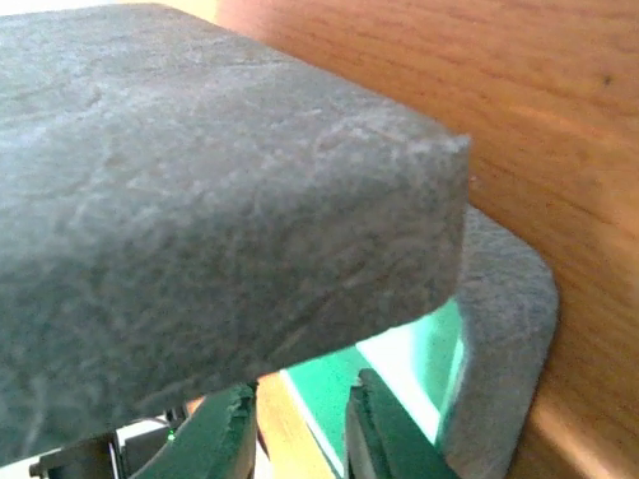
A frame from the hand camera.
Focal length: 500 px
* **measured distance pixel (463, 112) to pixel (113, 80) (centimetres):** 5.6
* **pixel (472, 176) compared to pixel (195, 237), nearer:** pixel (195, 237)
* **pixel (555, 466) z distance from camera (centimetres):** 7.1
